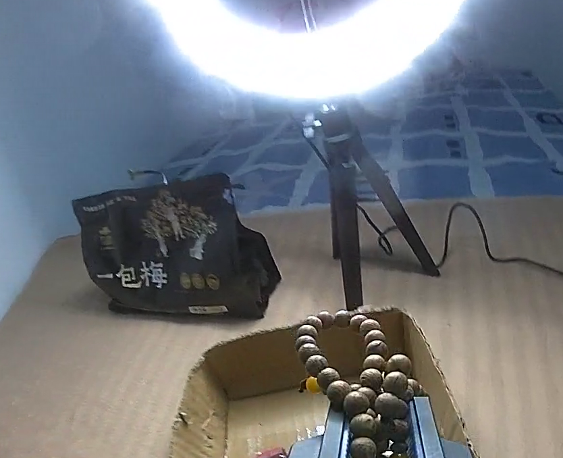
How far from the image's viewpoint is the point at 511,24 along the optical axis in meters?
1.217

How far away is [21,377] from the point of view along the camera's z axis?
443 millimetres

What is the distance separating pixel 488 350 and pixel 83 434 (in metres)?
0.392

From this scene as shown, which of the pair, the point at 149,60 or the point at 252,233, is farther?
the point at 149,60

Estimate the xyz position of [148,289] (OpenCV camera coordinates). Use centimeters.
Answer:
(-15.5, 6.3, 45.8)

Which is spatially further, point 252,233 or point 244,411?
point 252,233

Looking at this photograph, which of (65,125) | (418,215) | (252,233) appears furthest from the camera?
(65,125)

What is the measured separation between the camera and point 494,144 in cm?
69.4

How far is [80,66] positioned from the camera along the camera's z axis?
2.547 ft

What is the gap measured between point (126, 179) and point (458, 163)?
0.715 metres

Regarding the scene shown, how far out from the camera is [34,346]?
491 millimetres

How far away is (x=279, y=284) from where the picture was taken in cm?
46.1

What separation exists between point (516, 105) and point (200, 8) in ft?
2.857

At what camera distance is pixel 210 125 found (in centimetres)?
124.3

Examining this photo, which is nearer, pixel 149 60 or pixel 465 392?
pixel 465 392

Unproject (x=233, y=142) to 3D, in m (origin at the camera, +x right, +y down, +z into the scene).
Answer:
(-0.125, -0.214, 1.020)

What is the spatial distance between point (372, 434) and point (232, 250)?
304 millimetres

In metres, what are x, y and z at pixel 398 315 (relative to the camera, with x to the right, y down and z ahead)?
(0.085, 0.063, 0.290)

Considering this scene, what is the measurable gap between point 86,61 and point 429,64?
82.1 cm

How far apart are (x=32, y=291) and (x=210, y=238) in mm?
433

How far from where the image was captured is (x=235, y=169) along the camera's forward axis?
845 millimetres

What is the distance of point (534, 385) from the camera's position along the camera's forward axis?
10.29 inches

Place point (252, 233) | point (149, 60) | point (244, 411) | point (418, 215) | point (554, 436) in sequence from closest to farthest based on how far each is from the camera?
point (554, 436), point (244, 411), point (252, 233), point (418, 215), point (149, 60)
